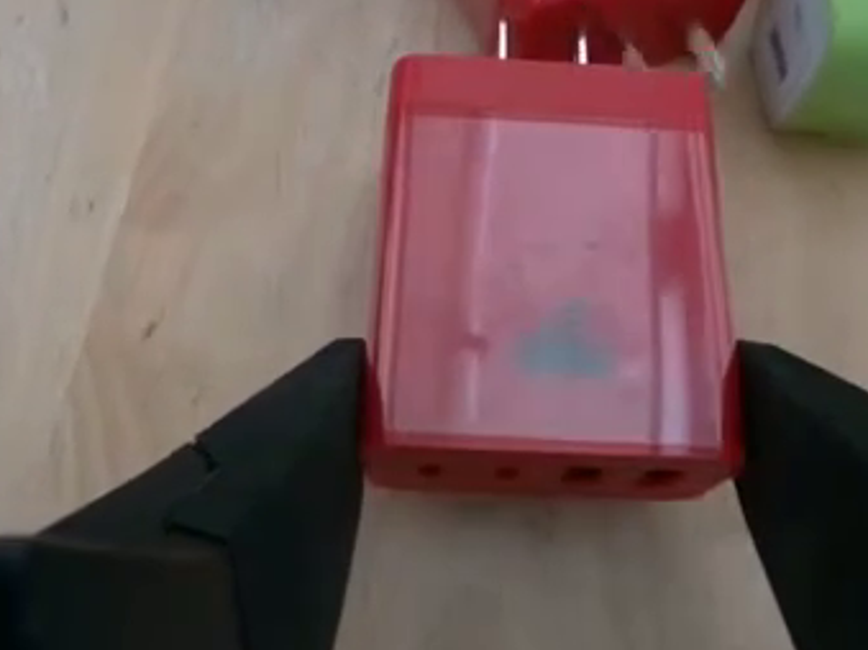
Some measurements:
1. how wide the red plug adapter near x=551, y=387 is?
4.1 centimetres.
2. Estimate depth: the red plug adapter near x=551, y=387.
9.1 centimetres.
